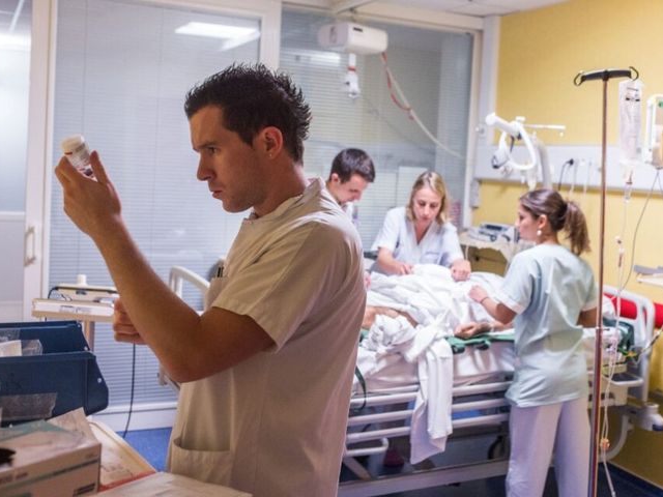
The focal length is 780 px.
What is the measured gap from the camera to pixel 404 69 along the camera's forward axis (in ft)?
14.9

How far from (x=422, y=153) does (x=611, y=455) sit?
2036 millimetres

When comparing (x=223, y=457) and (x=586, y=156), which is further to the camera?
(x=586, y=156)

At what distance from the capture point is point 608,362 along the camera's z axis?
10.7 feet

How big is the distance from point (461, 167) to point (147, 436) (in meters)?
2.38

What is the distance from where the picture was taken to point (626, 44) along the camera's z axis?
3.69m

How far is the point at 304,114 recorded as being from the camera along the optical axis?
1.39 metres

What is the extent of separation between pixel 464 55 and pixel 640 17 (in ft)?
4.22

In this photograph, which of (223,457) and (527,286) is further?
(527,286)

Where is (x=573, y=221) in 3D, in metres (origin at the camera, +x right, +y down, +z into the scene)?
(0.92, -0.10, 2.95)

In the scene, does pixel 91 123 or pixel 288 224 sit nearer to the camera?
pixel 288 224

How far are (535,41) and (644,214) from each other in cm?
127

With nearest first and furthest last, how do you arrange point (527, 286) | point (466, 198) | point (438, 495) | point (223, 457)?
point (223, 457)
point (527, 286)
point (438, 495)
point (466, 198)

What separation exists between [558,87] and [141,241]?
2313mm

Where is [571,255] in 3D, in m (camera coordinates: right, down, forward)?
(0.90, 0.03, 2.94)

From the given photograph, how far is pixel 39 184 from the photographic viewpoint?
12.2 ft

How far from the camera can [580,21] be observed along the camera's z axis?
3.97 meters

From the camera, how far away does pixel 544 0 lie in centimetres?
410

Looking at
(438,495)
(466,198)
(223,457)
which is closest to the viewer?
(223,457)

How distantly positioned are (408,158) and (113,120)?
171 cm

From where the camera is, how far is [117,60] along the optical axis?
381 centimetres

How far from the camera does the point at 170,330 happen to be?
1145mm

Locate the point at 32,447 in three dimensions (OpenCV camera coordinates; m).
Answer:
(-0.41, 0.27, 1.08)
